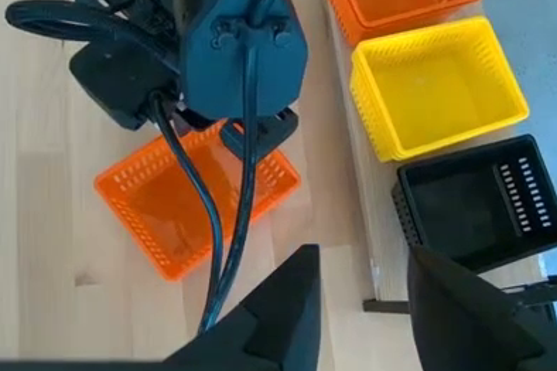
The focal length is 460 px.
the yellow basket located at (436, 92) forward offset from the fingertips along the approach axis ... 40.8 centimeters
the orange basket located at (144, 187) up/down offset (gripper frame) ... down by 9.9 centimeters
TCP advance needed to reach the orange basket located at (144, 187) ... 33.3 centimeters
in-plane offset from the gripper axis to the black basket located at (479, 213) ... right by 17.0 centimeters / down by 13.6 centimeters
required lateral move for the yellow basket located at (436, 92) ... right
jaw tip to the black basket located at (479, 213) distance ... 41.8 centimeters
